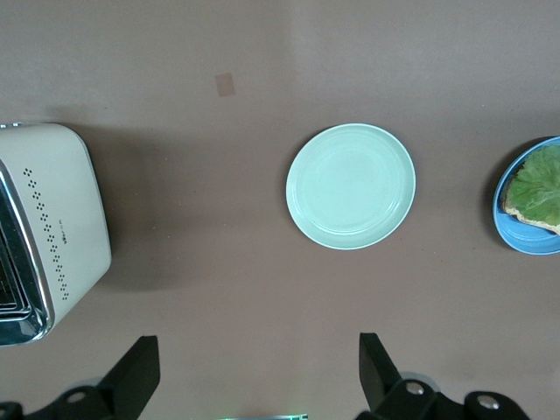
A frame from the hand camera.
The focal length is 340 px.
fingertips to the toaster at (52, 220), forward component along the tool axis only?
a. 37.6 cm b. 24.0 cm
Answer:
b.
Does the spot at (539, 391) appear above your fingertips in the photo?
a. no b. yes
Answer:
a.
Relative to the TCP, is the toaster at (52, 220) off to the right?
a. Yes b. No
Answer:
b.
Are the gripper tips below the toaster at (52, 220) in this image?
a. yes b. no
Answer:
a.
